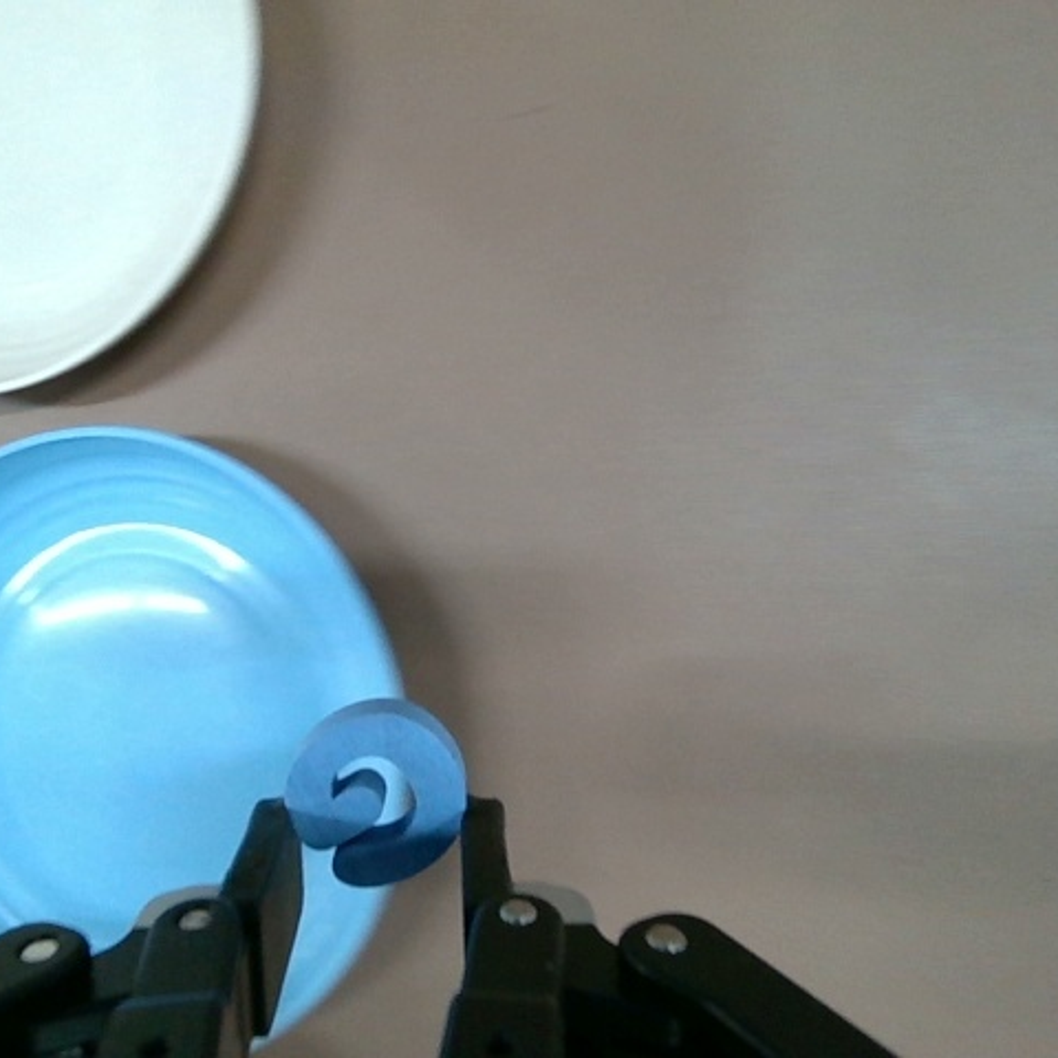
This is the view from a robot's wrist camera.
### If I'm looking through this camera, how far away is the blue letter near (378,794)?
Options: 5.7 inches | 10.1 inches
5.7 inches

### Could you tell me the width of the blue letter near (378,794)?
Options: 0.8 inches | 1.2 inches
1.2 inches

